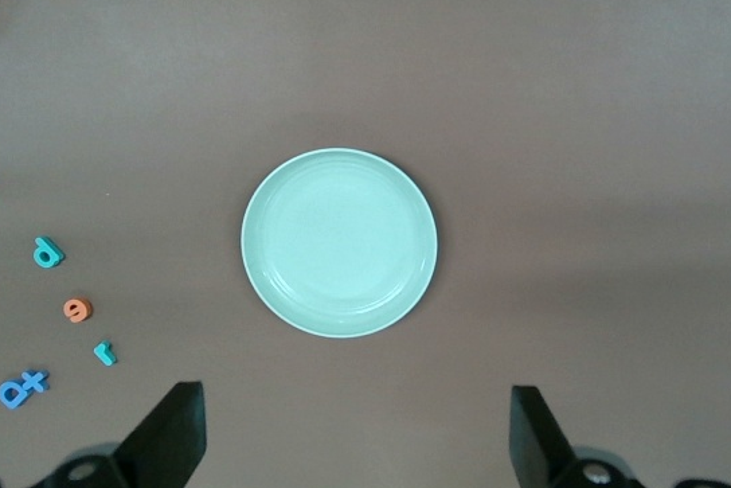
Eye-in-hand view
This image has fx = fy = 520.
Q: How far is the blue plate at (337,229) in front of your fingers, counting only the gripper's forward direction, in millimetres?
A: It's 381 millimetres.
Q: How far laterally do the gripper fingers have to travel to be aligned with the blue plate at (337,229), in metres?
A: 0.047 metres to the left or so.
